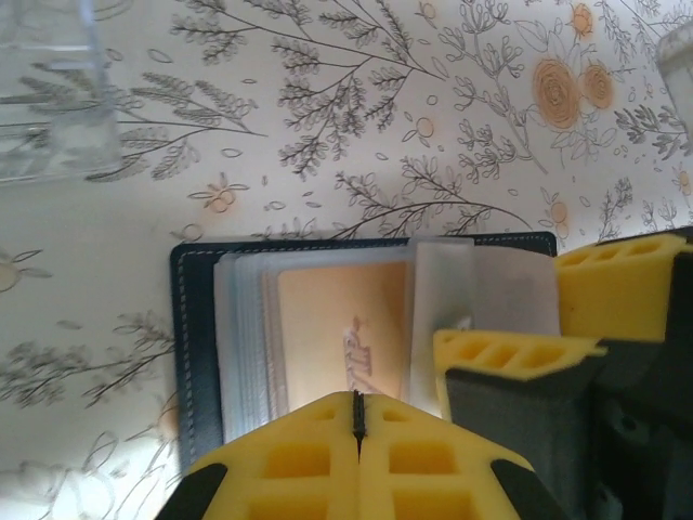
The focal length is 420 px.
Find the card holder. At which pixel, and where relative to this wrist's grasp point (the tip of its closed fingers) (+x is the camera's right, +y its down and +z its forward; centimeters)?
[195, 359], offset (-5.2, -0.3, 4.1)

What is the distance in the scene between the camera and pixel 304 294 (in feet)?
0.48

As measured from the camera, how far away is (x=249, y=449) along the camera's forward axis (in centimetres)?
6.8

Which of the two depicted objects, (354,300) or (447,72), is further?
(447,72)

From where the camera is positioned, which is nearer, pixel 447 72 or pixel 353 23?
pixel 353 23

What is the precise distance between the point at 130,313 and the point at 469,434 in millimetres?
105

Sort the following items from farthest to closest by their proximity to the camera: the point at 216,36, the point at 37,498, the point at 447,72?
the point at 447,72 → the point at 216,36 → the point at 37,498

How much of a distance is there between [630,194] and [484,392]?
223 mm

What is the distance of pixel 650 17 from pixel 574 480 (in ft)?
1.05

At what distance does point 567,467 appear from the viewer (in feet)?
0.28

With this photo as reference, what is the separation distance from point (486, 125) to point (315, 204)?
10.1 centimetres

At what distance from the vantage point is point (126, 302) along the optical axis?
12.8 cm

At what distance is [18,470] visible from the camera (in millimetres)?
114

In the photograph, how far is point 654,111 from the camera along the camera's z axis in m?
0.28

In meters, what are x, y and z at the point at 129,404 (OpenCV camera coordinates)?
(-0.067, 0.044, 0.127)

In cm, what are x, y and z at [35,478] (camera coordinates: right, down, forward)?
(-8.7, 6.0, 11.5)

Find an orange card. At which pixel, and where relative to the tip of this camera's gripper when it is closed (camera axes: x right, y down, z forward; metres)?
(340, 320), offset (-0.005, -0.013, 0.056)

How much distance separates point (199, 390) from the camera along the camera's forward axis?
13.5 cm

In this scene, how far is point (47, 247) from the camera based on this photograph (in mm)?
119
